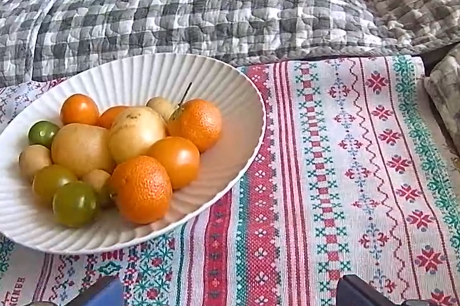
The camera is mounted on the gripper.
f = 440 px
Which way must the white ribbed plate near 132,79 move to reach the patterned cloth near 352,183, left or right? right
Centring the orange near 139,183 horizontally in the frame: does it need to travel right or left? right
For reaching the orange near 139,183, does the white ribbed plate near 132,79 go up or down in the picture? down
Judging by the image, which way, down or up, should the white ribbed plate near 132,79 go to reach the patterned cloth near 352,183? down
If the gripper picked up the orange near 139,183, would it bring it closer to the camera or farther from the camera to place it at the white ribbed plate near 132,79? farther
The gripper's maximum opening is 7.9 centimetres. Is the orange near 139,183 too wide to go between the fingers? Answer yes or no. no
